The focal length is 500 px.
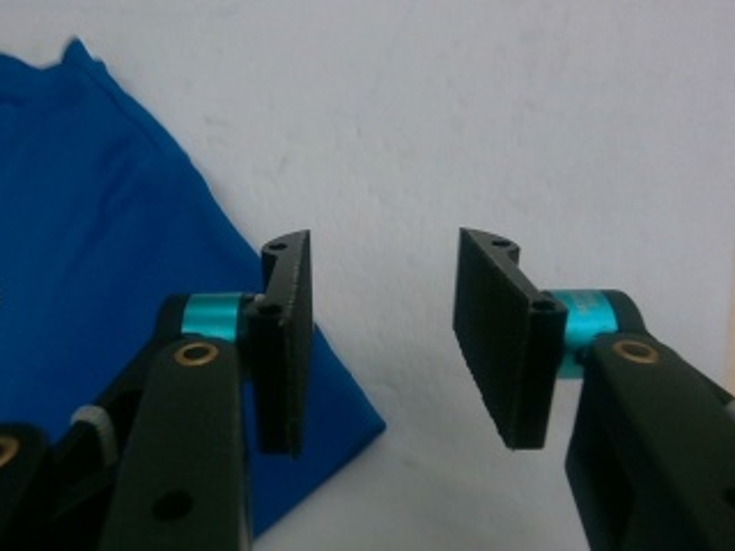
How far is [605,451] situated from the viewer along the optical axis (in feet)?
0.227

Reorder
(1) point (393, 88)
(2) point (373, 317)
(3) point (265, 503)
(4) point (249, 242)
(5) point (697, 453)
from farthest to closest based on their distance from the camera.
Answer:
(1) point (393, 88)
(4) point (249, 242)
(2) point (373, 317)
(3) point (265, 503)
(5) point (697, 453)

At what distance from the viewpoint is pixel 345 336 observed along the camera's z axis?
14.9cm

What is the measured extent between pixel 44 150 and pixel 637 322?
0.224 metres

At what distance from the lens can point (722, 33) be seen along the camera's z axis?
0.589ft

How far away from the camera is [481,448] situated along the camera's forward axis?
129mm

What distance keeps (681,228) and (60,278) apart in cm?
20.0

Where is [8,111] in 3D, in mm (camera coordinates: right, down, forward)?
(-167, -76, 220)

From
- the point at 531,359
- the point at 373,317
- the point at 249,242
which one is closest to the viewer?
the point at 531,359

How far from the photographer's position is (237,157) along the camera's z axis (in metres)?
0.190

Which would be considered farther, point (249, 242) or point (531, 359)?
point (249, 242)

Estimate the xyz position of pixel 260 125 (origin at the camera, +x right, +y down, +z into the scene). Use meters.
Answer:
(-0.043, -0.060, 0.196)

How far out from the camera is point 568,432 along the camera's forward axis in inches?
5.03

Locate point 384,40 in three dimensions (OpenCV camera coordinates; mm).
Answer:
(7, -97, 207)

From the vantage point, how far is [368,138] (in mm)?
183

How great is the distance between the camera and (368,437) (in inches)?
5.22

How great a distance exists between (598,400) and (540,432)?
19 millimetres

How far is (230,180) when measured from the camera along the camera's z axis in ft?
0.608

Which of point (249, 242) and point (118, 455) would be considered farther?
point (249, 242)

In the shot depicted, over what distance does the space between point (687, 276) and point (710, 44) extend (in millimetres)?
92

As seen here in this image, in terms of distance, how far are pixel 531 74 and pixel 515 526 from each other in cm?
15.0

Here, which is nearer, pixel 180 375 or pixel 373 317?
pixel 180 375

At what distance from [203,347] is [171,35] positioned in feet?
0.712
